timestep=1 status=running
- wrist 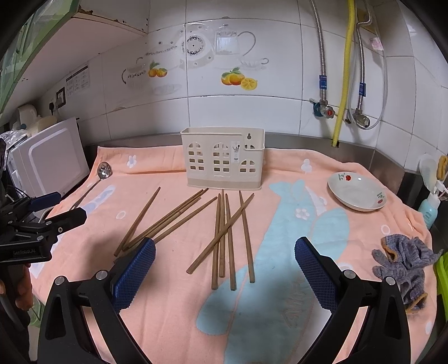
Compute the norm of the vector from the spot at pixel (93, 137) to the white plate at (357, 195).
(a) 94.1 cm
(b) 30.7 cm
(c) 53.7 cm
a
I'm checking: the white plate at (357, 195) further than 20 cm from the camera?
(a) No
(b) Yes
b
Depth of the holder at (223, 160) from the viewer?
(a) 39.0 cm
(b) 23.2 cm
a
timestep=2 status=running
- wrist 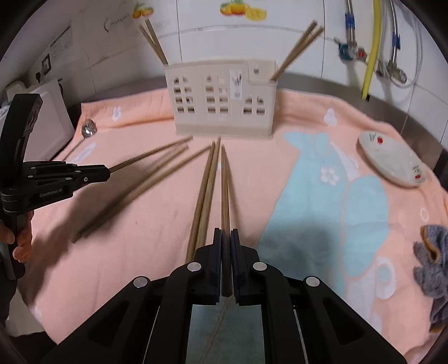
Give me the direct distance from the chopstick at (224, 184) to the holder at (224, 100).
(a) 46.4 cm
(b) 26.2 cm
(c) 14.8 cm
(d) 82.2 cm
c
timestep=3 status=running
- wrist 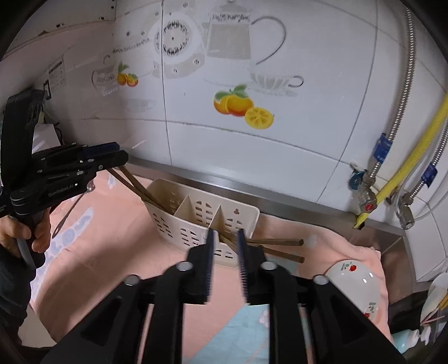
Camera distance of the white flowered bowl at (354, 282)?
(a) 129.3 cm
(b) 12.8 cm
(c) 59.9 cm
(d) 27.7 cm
d
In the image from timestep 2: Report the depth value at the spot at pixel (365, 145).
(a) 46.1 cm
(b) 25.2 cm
b
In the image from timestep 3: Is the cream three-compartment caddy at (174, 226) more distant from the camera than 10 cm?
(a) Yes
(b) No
a
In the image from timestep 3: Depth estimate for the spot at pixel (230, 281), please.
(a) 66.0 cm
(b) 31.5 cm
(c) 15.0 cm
b
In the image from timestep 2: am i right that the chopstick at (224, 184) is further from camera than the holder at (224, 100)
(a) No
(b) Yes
a
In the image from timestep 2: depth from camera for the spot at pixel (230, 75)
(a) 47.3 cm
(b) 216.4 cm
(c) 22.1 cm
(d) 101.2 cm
c
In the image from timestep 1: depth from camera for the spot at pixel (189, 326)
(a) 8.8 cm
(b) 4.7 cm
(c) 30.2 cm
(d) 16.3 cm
d
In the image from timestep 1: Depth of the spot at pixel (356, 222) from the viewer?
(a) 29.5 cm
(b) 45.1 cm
a
